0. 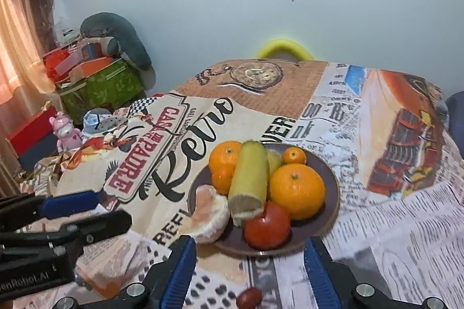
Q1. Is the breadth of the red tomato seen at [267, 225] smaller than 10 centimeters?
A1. yep

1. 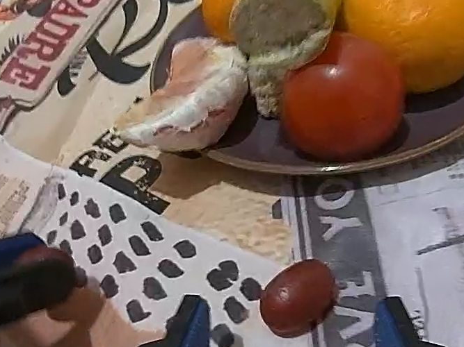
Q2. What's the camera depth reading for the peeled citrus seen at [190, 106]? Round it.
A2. 16 centimeters

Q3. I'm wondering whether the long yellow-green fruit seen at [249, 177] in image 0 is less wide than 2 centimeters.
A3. nope

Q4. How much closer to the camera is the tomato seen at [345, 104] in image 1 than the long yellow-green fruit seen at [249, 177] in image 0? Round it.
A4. 9 centimeters

